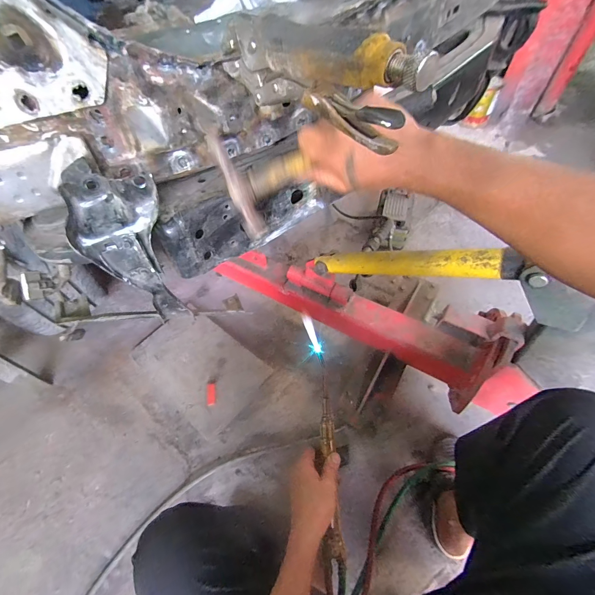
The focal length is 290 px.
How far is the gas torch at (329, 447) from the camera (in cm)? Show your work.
Opposite edges: (322, 353), (329, 594)
Actual span parallel to the image plane ≈ 41.5 cm
Span in pixels = √((329 − 322)² + (594 − 353)²) = 241 px
Depth = focal length × actual span / span in pixels = 290 × 41.5 / 241 = 49.9 cm
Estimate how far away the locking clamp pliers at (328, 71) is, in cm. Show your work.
Opposite edges: (236, 18), (425, 90)
Actual span parallel to the image plane ≈ 15.2 cm
Span in pixels = √((425 − 236)² + (90 − 18)²) = 202 px
Depth = focal length × actual span / span in pixels = 290 × 15.2 / 202 = 21.8 cm
